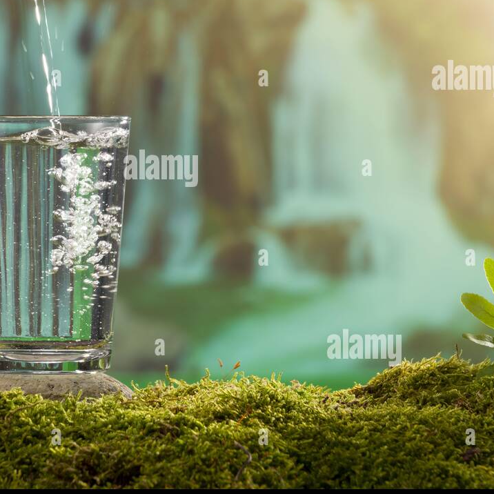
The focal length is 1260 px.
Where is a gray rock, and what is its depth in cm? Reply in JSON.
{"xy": [45, 383], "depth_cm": 59.4}
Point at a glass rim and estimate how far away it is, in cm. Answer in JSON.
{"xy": [38, 117], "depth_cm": 58.3}
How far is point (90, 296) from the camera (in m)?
0.606
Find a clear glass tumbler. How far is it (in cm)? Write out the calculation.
Pixel: (43, 237)
Opposite edges: (43, 117), (43, 370)
Size in pixels = 370 − 117 = 253 px
True size ≈ 12.1 cm
Depth = focal length × true size / size in pixels = 1260 × 12.1 / 253 = 60.3 cm
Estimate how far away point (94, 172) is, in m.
0.603
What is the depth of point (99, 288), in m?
0.609
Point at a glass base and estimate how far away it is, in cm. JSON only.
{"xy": [43, 360], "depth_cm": 60.0}
